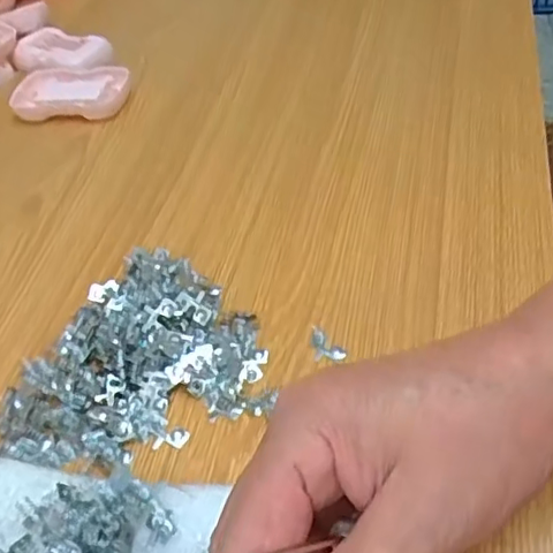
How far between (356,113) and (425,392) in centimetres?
32.4

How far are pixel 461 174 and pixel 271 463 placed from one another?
0.278 m

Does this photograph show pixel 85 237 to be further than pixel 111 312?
Yes

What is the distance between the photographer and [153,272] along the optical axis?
37.9cm

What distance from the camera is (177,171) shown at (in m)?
0.455

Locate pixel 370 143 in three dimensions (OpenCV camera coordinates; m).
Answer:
(0.066, -0.093, 0.444)

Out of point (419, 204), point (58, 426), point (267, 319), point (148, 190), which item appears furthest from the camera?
point (148, 190)

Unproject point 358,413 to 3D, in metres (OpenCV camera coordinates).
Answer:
(0.024, 0.040, 0.192)

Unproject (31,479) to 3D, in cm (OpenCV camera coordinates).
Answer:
(-10.8, 8.9, 30.4)

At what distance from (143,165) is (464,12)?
1.167ft

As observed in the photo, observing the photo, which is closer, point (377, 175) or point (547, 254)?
point (547, 254)

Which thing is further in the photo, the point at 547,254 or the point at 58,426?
the point at 547,254

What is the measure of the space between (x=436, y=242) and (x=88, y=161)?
0.259m

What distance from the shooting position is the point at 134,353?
335mm

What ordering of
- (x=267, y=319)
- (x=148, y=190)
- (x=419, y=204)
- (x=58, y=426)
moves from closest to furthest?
(x=58, y=426) < (x=267, y=319) < (x=419, y=204) < (x=148, y=190)

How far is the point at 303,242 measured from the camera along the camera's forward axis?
39.7cm

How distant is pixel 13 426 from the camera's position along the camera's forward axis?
0.330m

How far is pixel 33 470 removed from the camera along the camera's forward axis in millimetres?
308

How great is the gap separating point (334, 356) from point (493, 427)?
15.0cm

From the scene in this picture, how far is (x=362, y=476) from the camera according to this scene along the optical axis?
0.190 meters

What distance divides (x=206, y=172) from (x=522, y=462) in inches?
12.41

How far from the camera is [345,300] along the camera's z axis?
1.185 ft

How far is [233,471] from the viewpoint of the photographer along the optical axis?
30.5 centimetres
